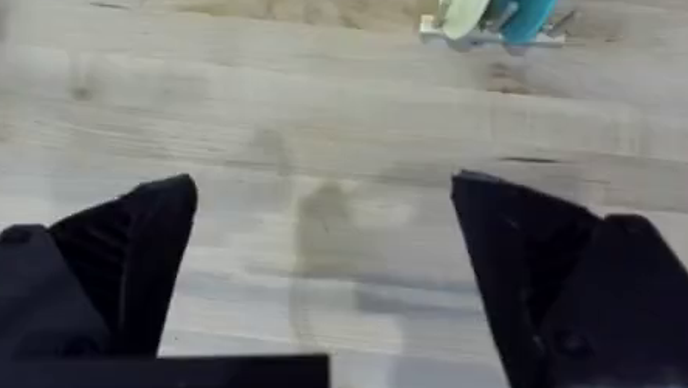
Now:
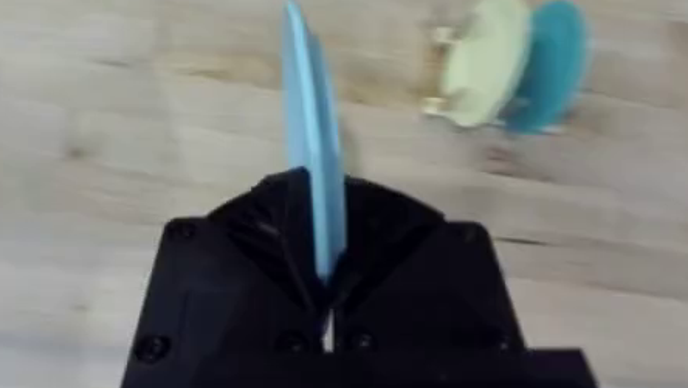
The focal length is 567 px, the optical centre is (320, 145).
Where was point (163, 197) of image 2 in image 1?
[163, 131]
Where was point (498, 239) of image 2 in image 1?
[504, 159]
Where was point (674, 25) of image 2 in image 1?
out of view
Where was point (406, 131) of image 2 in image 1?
[404, 52]
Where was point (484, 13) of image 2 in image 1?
out of view
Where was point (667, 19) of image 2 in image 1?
out of view
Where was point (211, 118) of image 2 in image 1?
[206, 52]
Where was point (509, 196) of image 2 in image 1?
[515, 113]
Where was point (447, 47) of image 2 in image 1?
out of view
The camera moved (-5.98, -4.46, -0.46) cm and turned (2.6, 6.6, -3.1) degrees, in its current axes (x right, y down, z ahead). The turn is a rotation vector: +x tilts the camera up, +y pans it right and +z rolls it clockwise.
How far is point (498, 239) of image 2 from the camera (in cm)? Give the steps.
Match in image 1: (504, 159)
Lens distortion: small
Without the rotation = (504, 159) rotated by (-2.6, -6.6, 3.1) degrees = (433, 192)
Parallax in x = 433 - 498 = -65 px
Pixels from centre = 433 - 320 = 113 px
Depth = (focal length * move right - pixels from centre * move ahead) / parallax = (567 * (-5.98) - 113 * (-0.46)) / (-65) = (-3390.66 - (-51.98)) / (-65) = -3338.68 / (-65) = 51.4 cm
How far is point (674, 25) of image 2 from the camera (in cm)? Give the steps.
Match in image 1: out of view, so can't triangulate
Depth by eye: about 56.7 cm
